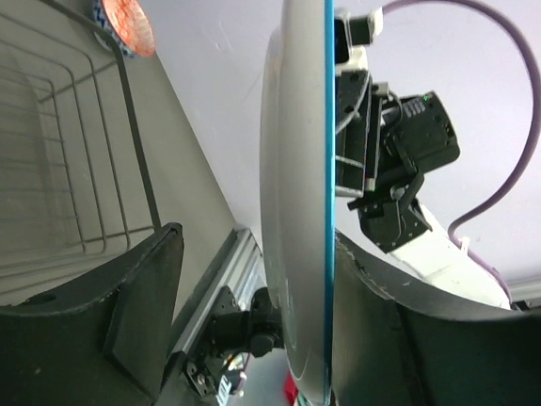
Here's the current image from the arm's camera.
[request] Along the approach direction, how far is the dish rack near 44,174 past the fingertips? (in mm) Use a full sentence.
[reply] In the gripper's forward direction, the gap from the tips to the dish rack near 44,174 measures 186 millimetres.
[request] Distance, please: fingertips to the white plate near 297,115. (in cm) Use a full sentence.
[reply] From the fingertips, the distance to the white plate near 297,115 comes to 6 centimetres.
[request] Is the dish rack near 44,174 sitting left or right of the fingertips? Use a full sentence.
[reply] From the hand's current position, the dish rack near 44,174 is to the left.
